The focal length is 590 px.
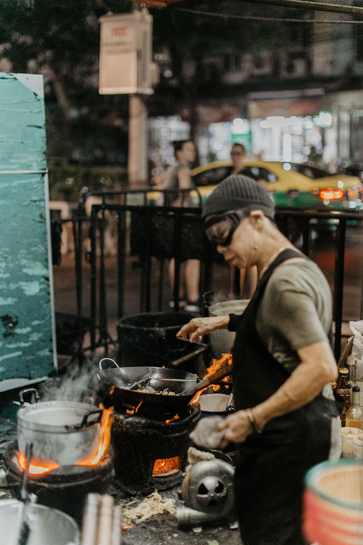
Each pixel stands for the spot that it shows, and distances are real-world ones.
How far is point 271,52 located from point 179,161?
21944mm

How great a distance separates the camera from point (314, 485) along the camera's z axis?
209 centimetres

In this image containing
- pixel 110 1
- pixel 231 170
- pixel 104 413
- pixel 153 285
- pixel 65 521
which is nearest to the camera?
pixel 65 521

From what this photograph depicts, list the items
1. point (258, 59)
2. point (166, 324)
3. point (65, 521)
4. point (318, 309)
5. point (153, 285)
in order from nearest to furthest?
point (318, 309) → point (65, 521) → point (166, 324) → point (153, 285) → point (258, 59)

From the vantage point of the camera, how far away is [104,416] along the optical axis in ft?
11.6

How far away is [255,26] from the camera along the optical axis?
1911 centimetres

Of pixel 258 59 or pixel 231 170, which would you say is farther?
pixel 258 59

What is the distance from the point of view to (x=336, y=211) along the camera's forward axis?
590cm

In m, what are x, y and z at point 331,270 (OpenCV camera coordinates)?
(2.93, -0.03, 11.39)

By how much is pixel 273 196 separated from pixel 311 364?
11758 millimetres

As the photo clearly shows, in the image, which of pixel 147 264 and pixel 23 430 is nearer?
pixel 23 430

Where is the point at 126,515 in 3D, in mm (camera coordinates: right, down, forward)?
(-347, 1521, 3666)

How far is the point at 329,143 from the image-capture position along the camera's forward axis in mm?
29891

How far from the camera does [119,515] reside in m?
2.67

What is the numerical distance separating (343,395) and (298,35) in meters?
9.79

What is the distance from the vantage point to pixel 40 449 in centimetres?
324

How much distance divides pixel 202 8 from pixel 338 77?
22.2 m

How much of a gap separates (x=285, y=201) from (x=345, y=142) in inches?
697

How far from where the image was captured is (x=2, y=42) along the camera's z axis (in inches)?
190

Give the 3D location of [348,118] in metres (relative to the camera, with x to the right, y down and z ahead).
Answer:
(8.29, -7.64, 29.09)

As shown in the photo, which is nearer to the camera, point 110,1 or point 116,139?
point 110,1

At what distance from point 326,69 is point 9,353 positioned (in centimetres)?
2655

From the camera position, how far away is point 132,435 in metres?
3.72
